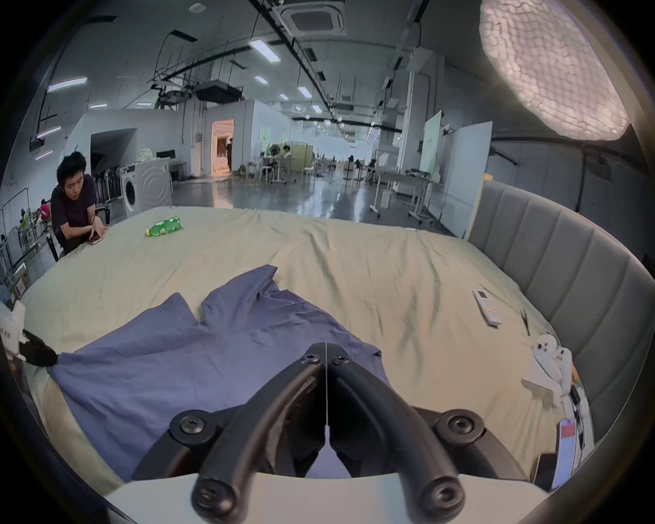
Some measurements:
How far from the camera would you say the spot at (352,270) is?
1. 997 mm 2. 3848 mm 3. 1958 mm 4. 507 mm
4
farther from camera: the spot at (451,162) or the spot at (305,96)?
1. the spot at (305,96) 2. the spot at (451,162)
1
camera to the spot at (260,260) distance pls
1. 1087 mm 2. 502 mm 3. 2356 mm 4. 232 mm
2
